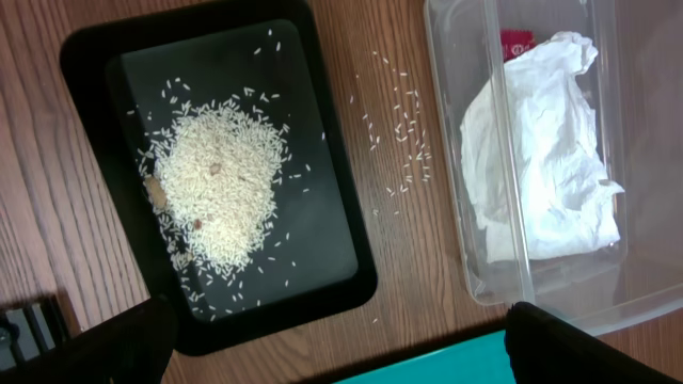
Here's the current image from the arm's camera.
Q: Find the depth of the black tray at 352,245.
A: 34.2cm.
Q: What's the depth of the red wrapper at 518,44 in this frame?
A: 29.1cm.
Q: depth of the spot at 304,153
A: 32.0cm.
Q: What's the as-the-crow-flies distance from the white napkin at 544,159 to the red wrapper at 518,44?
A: 10.4cm.
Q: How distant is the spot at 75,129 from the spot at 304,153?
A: 19.3cm.
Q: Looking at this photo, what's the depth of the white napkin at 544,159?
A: 31.4cm.
